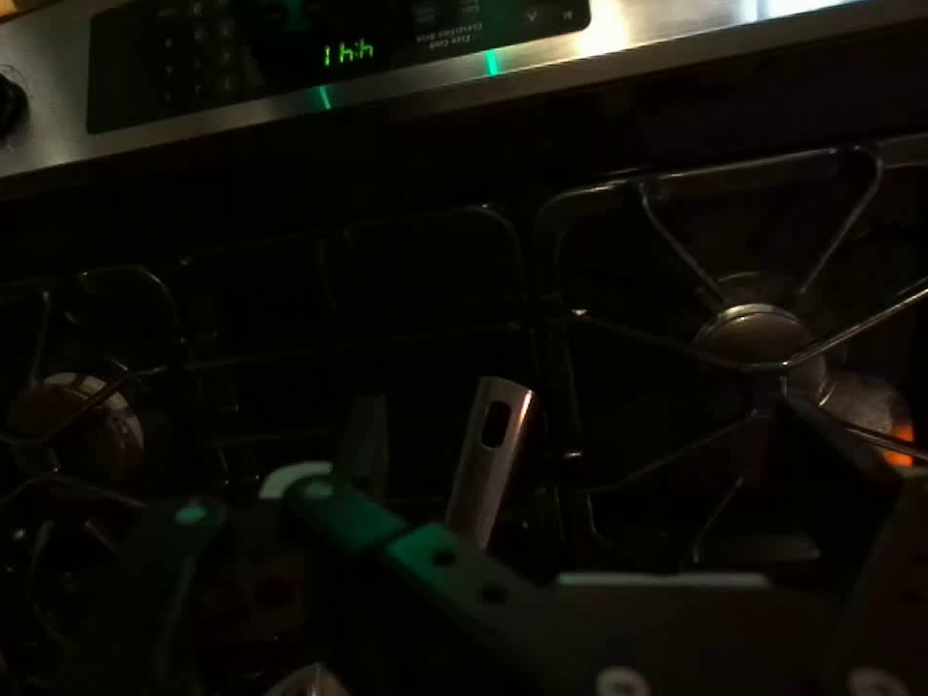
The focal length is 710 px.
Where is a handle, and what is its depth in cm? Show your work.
Position in the image: (502, 397)
Edges: (460, 454), (511, 469)
Size in pixels = √((511 − 460)² + (469 − 454)²) = 53 px
Actual size ≈ 2.4 cm
Distance = focal length × actual size / size in pixels = 710 × 2.4 / 53 = 32.2 cm
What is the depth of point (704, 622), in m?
0.090
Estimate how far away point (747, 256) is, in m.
0.372
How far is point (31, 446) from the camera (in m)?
0.453
